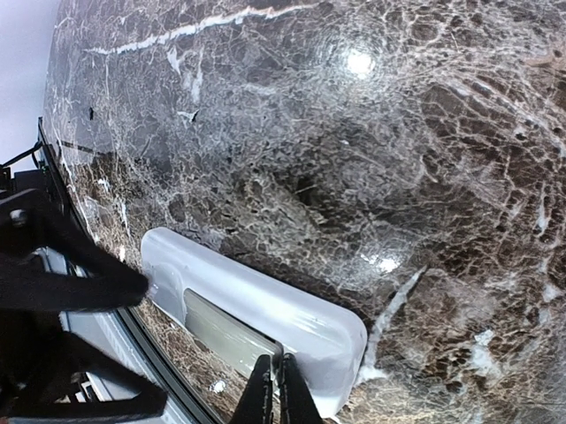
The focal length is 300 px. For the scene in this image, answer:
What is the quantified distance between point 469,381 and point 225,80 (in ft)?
0.49

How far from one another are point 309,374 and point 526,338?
7.5cm

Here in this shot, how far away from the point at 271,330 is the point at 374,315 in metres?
0.04

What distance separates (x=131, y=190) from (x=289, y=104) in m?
0.14

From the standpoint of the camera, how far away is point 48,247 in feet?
0.35

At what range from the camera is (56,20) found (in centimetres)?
35.2

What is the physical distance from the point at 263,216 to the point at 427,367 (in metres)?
0.09

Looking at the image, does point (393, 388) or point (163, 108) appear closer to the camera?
point (393, 388)

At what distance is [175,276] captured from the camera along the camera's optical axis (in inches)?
5.38

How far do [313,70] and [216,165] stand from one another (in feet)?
0.20

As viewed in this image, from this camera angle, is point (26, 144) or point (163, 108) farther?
point (26, 144)

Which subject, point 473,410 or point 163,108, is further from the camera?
point 163,108

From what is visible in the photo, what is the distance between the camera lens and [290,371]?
8.0 centimetres

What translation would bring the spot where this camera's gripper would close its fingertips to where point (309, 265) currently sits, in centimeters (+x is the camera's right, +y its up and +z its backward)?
(1.2, 3.2, -1.7)

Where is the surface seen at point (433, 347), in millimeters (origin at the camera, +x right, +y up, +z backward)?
(52, -44, -84)

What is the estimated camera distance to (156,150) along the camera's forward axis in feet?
0.54

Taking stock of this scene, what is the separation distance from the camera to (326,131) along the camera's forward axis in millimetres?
97

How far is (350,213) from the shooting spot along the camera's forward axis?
97 mm

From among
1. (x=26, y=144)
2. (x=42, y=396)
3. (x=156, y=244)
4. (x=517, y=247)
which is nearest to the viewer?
(x=517, y=247)

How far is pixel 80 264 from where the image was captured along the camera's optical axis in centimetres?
10.4

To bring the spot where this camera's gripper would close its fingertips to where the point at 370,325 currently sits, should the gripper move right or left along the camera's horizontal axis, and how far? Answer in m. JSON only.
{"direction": "right", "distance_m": 0.033}

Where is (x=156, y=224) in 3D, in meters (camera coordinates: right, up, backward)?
(-0.074, -0.008, -0.180)

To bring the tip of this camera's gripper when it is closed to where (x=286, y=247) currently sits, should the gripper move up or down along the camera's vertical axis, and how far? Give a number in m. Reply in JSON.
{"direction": "up", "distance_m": 0.038}

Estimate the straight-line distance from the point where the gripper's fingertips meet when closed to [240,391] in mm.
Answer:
86

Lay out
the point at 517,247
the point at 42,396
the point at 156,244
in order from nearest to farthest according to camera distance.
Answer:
the point at 517,247 < the point at 42,396 < the point at 156,244

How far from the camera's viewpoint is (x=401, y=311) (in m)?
0.09

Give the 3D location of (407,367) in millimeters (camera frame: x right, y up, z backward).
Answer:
(47, -55, -91)
